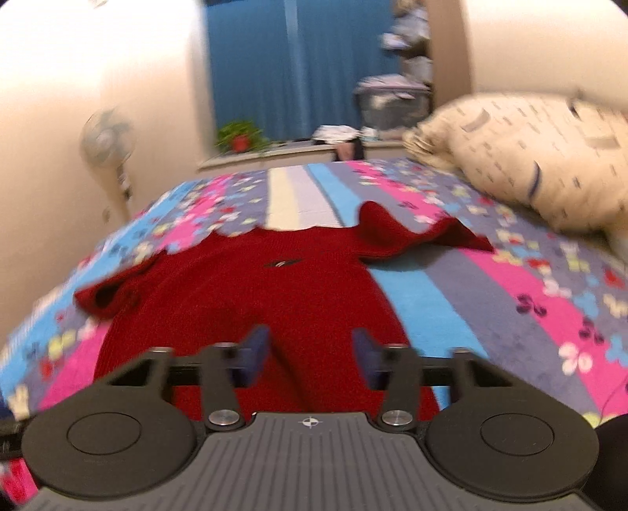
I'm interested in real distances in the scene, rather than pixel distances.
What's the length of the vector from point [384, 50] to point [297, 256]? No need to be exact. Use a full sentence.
Taking depth into account, point [384, 50] and point [297, 256] are 281 centimetres apart.
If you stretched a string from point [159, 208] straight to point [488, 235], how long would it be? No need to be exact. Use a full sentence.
In the real scene, point [159, 208] and point [488, 235] are separated by 127 centimetres, point to point.
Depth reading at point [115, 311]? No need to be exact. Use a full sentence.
Point [115, 311] is at a depth of 45 centimetres.
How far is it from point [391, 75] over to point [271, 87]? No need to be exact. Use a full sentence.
The vector from point [391, 75] to point [271, 87] has a length of 120 centimetres.
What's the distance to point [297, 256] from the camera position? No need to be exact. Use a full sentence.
From the viewpoint of this photo, point [297, 256] is 61 centimetres away.
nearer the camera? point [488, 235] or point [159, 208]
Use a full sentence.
The nearer to the camera, of point [488, 235] and point [159, 208], is point [488, 235].
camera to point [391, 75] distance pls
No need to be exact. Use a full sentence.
From the lens, point [391, 75] is about 243 centimetres away.
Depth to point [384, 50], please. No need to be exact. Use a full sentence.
The camera is separated from point [384, 50] by 231 centimetres.
